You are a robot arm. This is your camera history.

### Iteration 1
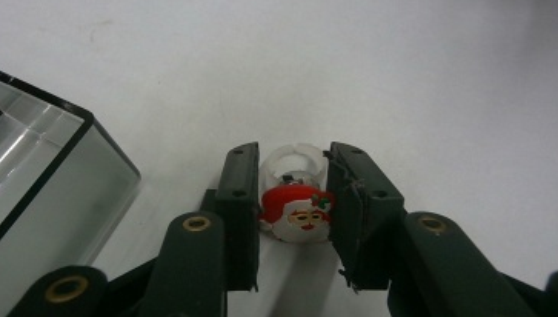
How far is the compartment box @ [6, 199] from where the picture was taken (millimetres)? 109mm.

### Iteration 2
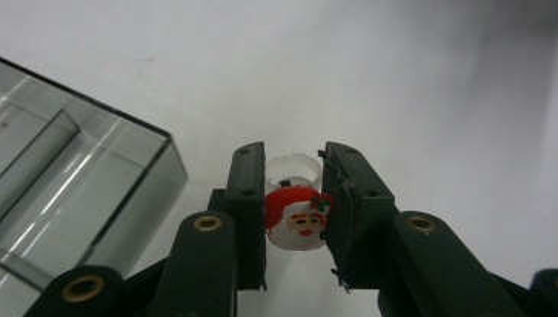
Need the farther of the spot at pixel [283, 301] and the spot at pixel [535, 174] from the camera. The spot at pixel [535, 174].
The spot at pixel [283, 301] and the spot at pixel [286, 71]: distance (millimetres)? 118mm.
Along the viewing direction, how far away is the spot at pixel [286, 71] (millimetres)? 187mm.

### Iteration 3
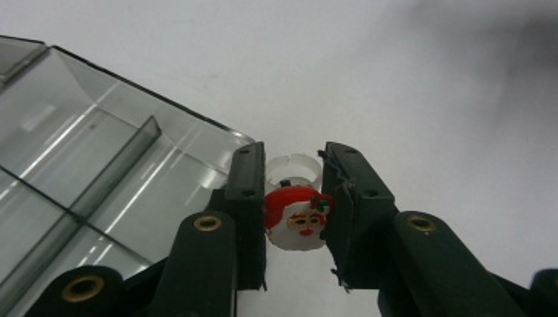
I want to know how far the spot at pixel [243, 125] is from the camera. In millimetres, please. 200mm.
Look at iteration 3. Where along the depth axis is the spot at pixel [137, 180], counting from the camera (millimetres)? 175mm.
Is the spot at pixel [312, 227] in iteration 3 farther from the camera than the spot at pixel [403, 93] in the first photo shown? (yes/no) No.
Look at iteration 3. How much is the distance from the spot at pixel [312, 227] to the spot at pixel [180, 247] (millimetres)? 36mm.
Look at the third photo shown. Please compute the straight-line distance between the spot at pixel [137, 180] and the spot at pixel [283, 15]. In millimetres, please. 161mm.
